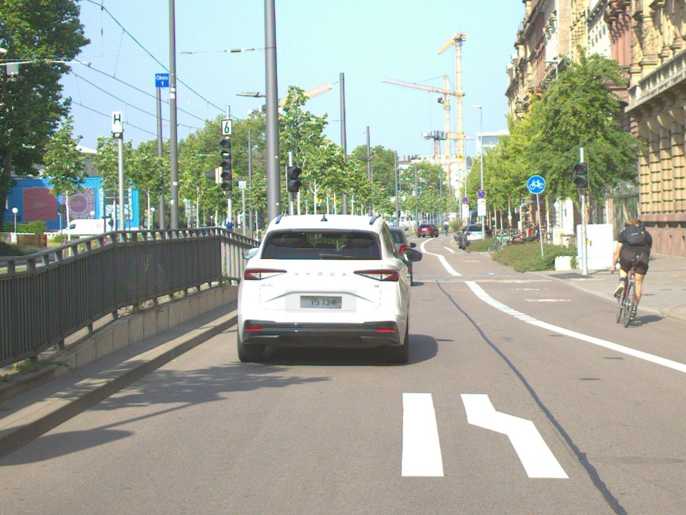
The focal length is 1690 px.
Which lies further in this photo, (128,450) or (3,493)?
(128,450)

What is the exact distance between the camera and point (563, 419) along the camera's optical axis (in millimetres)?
13309

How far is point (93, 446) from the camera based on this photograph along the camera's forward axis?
37.5ft

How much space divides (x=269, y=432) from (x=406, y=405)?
213 centimetres

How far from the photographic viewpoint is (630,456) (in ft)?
36.7

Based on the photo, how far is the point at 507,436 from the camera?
39.9 feet

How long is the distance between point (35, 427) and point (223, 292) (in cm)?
1432

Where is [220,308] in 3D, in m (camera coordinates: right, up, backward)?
(-1.83, -0.75, -25.17)

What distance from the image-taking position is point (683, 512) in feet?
29.5

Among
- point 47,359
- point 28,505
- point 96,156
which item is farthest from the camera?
point 96,156

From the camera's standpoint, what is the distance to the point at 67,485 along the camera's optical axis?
978 cm

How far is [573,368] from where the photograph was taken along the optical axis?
17845mm

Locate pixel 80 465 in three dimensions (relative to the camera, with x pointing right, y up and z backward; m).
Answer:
(-1.64, -1.28, -10.58)

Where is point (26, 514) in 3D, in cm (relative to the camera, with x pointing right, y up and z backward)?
(-164, -132, -882)

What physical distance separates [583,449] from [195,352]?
869 centimetres

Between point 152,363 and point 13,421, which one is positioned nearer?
point 13,421

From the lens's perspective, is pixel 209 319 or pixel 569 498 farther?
pixel 209 319

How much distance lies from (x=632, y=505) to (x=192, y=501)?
7.90 feet

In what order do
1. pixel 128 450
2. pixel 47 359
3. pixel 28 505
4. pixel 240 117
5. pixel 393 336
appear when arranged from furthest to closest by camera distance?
pixel 240 117
pixel 393 336
pixel 47 359
pixel 128 450
pixel 28 505

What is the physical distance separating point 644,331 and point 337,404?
10650 mm

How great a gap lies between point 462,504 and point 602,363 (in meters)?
9.71

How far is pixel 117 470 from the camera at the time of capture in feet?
34.1

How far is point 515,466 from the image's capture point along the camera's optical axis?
34.8ft
